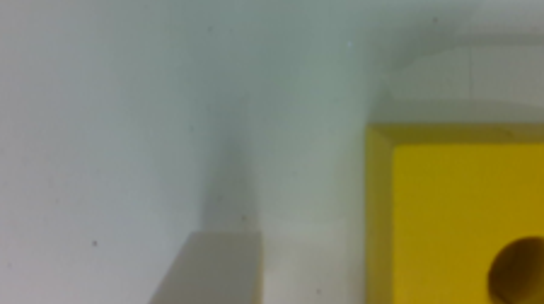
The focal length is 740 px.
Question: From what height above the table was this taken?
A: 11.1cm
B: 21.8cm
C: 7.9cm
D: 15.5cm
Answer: D

